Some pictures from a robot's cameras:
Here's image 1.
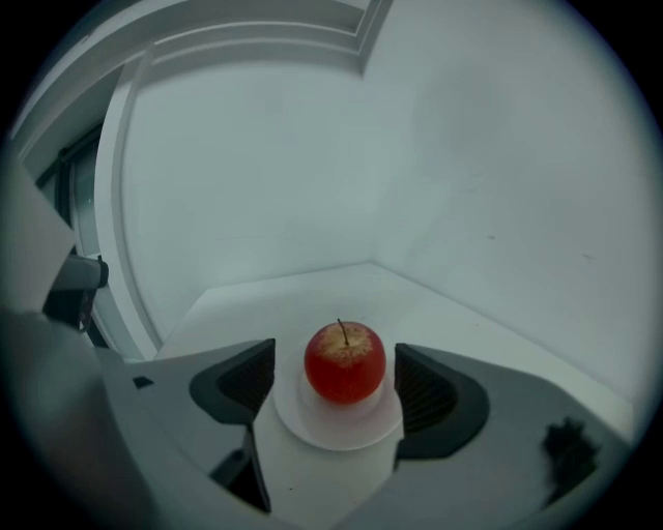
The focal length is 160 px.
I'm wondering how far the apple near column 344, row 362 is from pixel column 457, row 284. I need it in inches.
13.7in
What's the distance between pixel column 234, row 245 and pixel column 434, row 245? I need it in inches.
22.8in
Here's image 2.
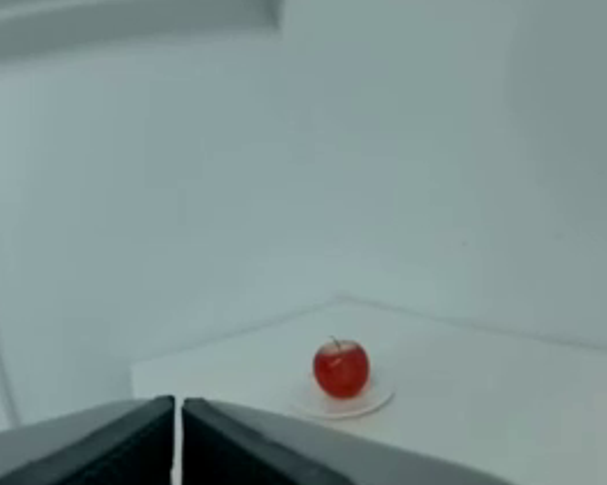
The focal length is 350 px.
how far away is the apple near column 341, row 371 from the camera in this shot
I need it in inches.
20.0in
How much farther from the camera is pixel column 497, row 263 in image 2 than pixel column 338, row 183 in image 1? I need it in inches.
4.0in
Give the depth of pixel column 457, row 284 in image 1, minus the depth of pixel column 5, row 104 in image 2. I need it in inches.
-10.3in
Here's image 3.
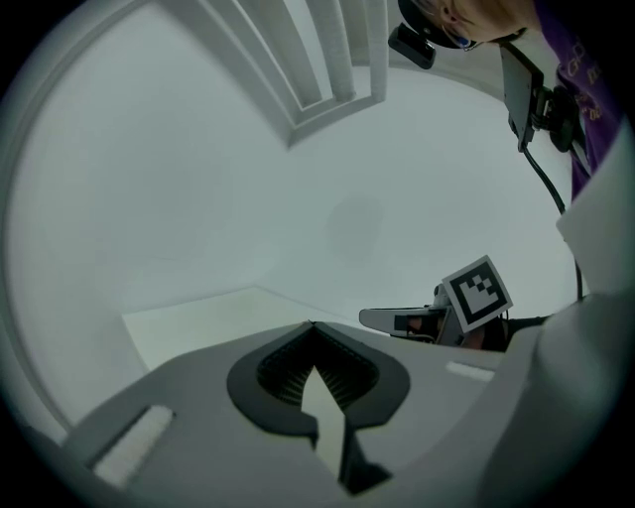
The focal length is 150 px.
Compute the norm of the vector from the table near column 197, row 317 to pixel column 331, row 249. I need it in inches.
22.7in
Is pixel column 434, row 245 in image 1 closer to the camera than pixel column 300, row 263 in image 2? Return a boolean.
true
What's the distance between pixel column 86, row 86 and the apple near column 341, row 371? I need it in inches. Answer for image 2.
32.3in
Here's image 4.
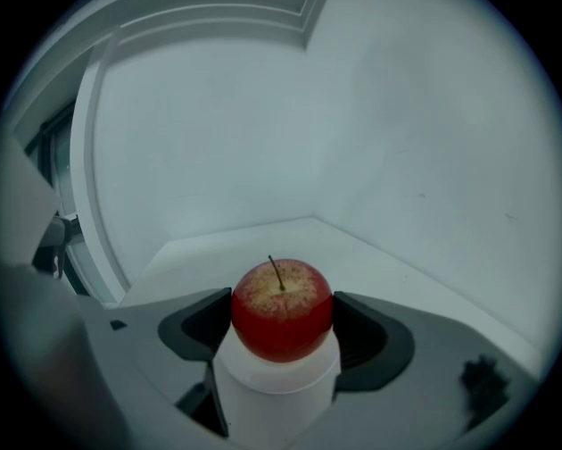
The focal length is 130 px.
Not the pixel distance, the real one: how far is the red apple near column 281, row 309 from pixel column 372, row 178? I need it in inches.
15.2in
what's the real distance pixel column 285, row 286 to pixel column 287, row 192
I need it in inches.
20.0in
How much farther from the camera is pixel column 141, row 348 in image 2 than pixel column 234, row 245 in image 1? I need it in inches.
11.7in
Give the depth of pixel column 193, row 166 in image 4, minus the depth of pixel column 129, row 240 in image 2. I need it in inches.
-13.4in
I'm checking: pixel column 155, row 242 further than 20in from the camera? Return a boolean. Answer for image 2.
true
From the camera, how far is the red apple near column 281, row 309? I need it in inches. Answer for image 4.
2.7in
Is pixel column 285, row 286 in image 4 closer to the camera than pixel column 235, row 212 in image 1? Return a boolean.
true
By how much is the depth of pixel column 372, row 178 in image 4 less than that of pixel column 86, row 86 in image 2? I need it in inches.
14.4in
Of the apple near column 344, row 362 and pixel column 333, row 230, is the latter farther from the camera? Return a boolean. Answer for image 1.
true
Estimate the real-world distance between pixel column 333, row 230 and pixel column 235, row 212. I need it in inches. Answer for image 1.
13.0in
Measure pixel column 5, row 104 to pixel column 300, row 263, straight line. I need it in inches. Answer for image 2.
34.2in
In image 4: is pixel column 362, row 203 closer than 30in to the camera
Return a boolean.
true
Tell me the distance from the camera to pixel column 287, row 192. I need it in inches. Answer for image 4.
21.9in
